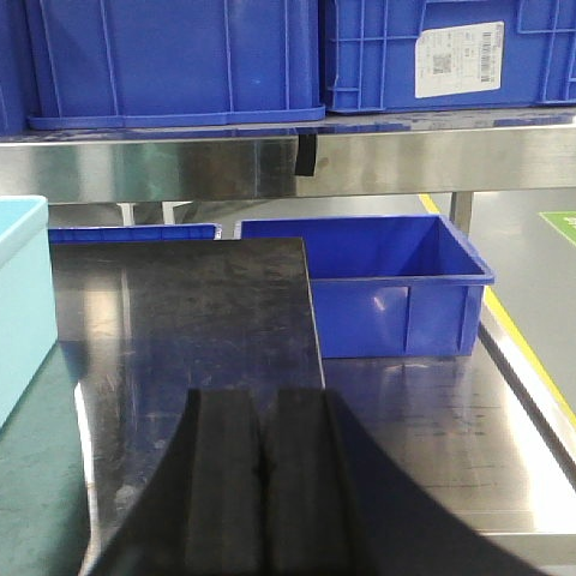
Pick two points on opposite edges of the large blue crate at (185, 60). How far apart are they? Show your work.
Physical size: about 32.1 cm
Edge pixels: (36, 64), (317, 58)
Size in the image = sqrt((317 - 36)^2 + (64 - 58)^2) = 281 px
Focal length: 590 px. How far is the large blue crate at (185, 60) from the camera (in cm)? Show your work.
Distance from the camera = focal length * physical size / size in the image = 590 * 32.1 / 281 = 67.4 cm
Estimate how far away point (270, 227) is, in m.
1.205
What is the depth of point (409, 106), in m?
0.701
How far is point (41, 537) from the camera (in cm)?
25.8
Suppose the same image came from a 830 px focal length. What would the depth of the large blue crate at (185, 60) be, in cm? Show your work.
Distance from the camera = focal length * physical size / size in the image = 830 * 32.1 / 281 = 94.8 cm
